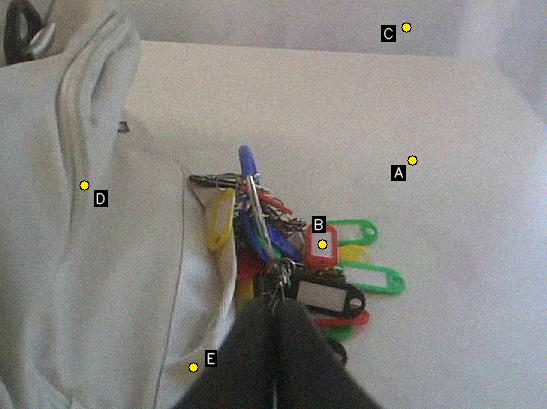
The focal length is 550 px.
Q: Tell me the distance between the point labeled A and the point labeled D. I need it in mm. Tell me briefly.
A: Roughly 364 mm in a straight line.
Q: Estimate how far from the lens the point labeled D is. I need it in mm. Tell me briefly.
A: Estimated at 190 mm.
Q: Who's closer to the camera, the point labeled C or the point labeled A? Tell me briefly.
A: The point labeled A is nearer the lens.
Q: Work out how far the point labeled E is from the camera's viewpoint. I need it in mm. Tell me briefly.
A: 276 mm from the camera.
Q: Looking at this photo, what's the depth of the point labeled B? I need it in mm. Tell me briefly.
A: The point labeled B sits about 375 mm away.
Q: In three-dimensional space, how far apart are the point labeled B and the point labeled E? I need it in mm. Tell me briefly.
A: Best guess: 134 mm.
